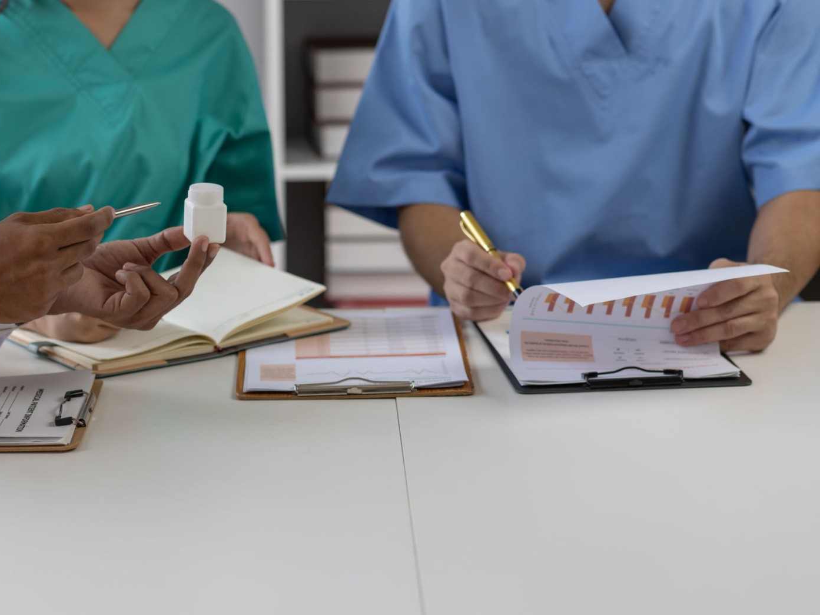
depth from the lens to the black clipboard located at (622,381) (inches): 53
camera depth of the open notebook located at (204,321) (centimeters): 148
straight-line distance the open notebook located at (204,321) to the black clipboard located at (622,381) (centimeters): 41
